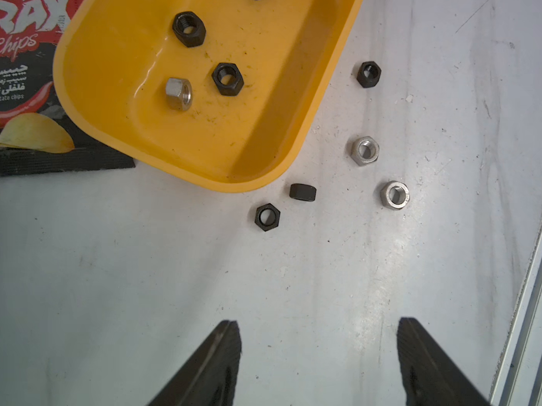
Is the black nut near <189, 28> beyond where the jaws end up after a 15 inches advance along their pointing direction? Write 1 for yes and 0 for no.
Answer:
0
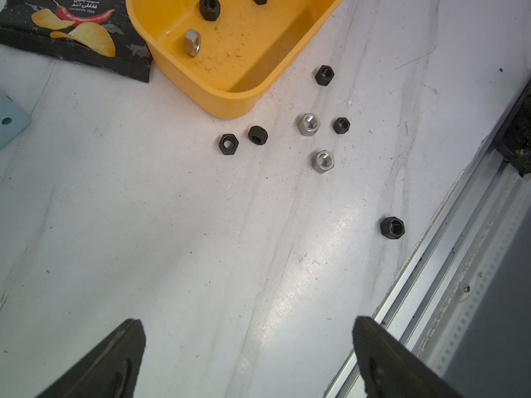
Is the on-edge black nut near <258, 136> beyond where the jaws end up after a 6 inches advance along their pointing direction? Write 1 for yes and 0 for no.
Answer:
1
